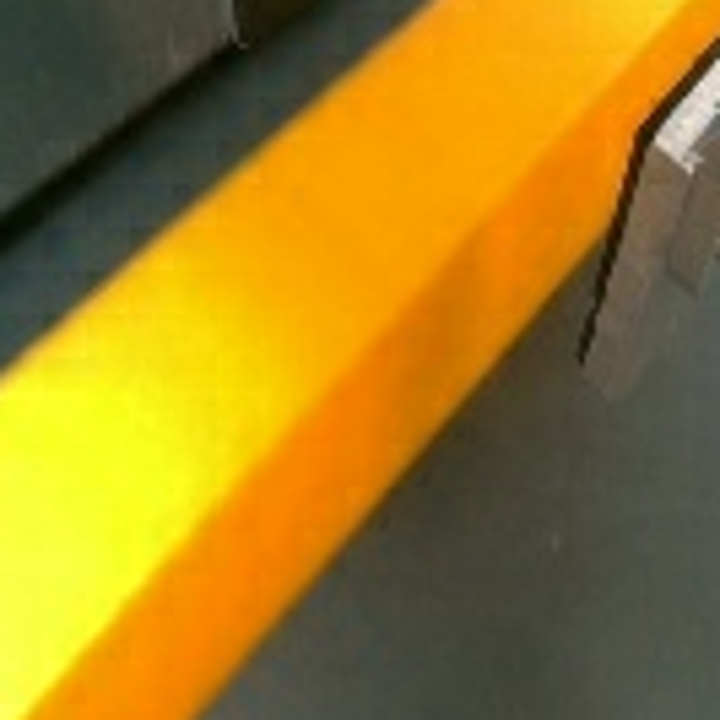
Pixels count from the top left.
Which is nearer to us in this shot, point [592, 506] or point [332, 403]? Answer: Point [332, 403].
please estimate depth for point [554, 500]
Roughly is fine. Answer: 16 centimeters.
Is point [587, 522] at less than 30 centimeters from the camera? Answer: Yes.
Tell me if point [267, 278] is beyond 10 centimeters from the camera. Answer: Yes.
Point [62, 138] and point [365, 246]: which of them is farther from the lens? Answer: Point [62, 138].
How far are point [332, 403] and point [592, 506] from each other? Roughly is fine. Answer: 6 centimeters.
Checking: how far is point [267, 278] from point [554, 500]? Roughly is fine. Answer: 6 centimeters.
